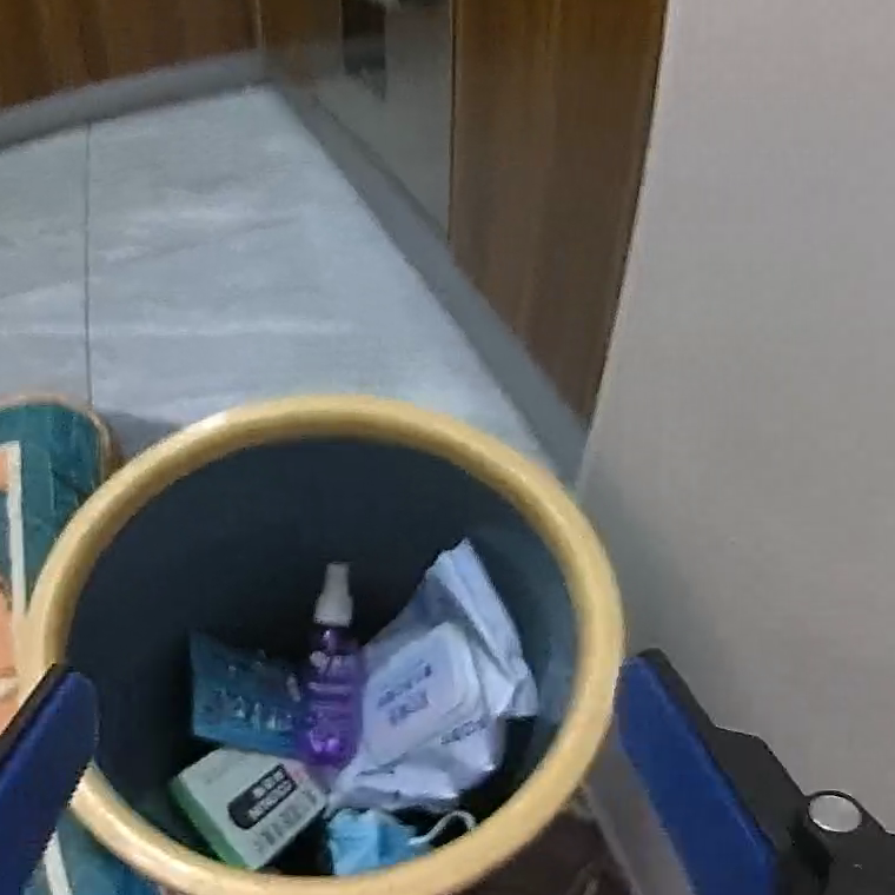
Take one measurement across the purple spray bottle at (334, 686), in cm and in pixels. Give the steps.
Real span ≈ 12.9 cm
Edges: (330, 766), (341, 563)
Span in the image = √((341 − 330)² + (766 − 563)²) = 203 px
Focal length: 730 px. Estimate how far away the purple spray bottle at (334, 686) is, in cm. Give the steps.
Distance from the camera = focal length × real span / span in the image = 730 × 12.9 / 203 = 46.4 cm
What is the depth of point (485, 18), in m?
0.53
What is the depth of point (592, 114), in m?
0.45
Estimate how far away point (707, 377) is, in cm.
26.4
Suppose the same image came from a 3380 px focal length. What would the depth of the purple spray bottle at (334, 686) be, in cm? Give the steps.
Distance from the camera = focal length × real span / span in the image = 3380 × 12.9 / 203 = 214.8 cm
